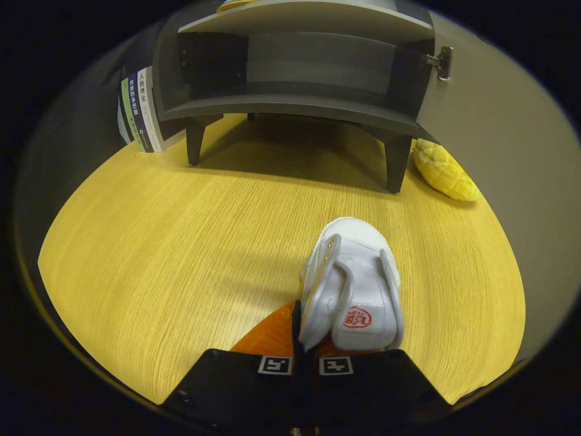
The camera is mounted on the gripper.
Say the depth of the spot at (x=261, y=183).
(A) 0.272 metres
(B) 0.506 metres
(A)
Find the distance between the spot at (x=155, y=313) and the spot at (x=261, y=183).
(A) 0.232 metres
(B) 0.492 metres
(A)
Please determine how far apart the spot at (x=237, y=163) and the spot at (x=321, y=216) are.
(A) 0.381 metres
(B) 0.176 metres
(B)
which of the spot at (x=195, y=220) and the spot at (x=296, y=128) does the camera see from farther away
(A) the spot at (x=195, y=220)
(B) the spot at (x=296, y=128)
(B)
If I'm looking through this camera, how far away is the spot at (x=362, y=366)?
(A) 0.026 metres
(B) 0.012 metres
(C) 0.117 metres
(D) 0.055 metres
(D)
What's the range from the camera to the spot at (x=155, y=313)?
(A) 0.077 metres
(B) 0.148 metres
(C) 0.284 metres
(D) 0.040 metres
(B)
